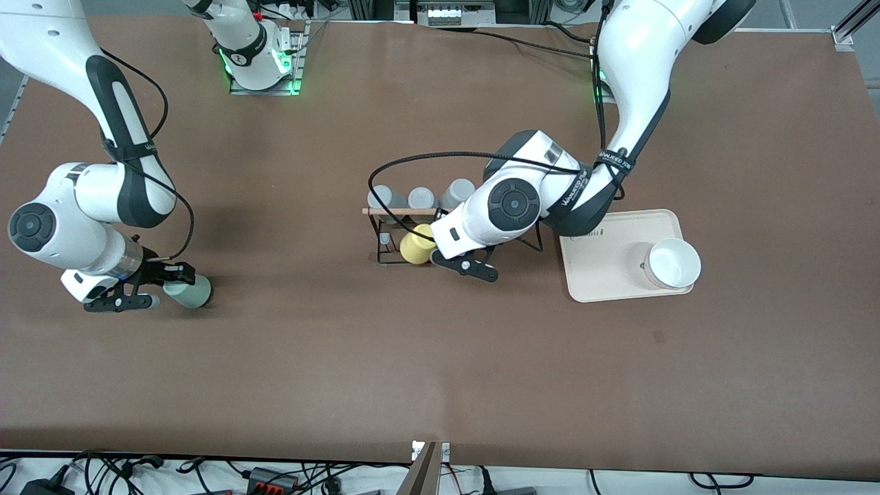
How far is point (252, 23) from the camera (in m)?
1.122
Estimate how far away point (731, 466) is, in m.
0.960
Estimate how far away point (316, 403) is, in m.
0.998
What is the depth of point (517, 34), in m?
1.327
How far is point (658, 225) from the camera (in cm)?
113.4
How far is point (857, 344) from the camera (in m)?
1.037
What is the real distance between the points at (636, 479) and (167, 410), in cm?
103.3
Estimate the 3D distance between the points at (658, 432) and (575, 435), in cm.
18.1
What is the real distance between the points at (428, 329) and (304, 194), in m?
0.479
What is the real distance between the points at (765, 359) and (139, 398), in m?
1.423
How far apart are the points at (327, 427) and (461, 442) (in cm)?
29.5
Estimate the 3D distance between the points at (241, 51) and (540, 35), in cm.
83.6
